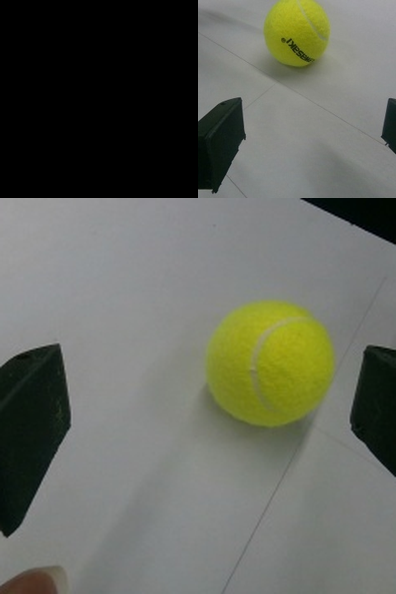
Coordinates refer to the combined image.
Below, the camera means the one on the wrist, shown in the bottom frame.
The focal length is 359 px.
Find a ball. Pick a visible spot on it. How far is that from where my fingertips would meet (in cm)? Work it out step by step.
Where the fingertips would meet: at (203, 380), depth ≈ 10.8 cm
Ball: at (269, 363), depth ≈ 16.2 cm
Forward = object depth − fingertip depth = 16.2 − 10.8 = 5.4 cm
Right of the fingertips ≈ 3.2 cm
Down from the fingertips ≈ -1.0 cm
Straight-line distance = √(forward² + right² + down²) = √(5.4² + 3.2² + (-1.0)²) = 6.4 cm
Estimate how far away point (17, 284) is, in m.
0.239
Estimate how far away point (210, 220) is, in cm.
32.0
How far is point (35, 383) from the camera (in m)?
0.083
